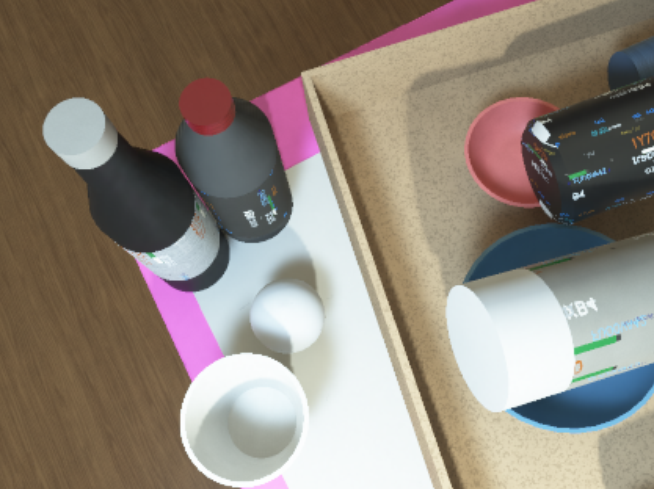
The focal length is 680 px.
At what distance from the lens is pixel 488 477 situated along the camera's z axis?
48.0 cm

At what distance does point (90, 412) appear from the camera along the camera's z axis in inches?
53.56

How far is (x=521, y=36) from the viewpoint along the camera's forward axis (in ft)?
1.761

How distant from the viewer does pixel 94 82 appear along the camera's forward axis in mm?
1574

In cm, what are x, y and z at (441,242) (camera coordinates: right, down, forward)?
(9.0, -0.2, 53.0)

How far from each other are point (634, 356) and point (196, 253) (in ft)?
0.918

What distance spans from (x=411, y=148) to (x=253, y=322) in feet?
0.640

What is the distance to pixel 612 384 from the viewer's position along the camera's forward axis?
0.477 meters

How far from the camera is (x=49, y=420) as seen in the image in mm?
1360

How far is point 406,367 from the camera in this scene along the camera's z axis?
1.422ft

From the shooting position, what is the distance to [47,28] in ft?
5.323

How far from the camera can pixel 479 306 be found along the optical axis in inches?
14.75

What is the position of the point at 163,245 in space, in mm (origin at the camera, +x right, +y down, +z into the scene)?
(-100, 0, 416)

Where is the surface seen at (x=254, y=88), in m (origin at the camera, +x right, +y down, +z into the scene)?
(-0.165, -0.357, 1.547)
